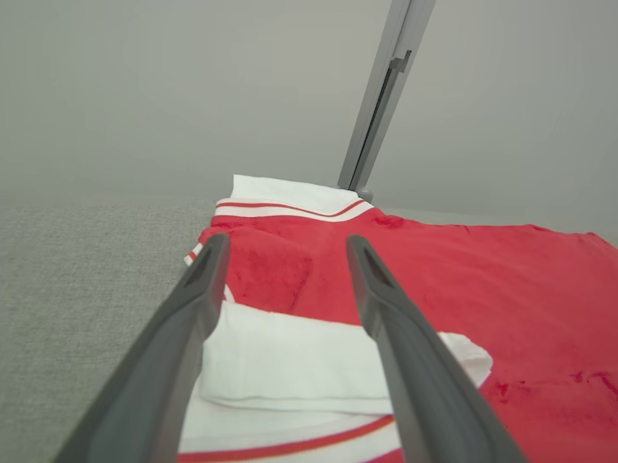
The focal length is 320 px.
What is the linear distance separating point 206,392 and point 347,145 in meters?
0.531

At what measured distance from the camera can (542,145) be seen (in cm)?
69.3

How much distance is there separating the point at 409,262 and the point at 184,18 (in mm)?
454

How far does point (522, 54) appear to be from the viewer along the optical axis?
55.8cm

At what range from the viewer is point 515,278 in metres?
0.273

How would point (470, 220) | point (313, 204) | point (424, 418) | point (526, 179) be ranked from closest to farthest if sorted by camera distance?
1. point (424, 418)
2. point (313, 204)
3. point (470, 220)
4. point (526, 179)

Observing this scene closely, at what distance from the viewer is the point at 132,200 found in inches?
11.44

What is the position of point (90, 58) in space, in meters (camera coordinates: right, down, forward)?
(-0.321, -0.256, 0.435)

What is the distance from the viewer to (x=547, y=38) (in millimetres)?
548

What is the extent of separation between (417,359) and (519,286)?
9.86 inches

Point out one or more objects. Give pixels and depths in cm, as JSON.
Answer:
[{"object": "white sleeve", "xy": [299, 366], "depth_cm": 15.8}]

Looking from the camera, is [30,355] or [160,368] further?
[30,355]

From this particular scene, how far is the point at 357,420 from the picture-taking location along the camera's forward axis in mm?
146

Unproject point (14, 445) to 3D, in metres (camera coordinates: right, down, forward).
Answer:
(-0.119, 0.087, 0.118)

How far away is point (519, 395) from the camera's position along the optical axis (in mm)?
180

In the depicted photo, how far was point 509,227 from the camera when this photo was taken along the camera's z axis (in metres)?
0.344

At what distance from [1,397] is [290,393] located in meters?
0.129

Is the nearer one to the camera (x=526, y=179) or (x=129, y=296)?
(x=129, y=296)
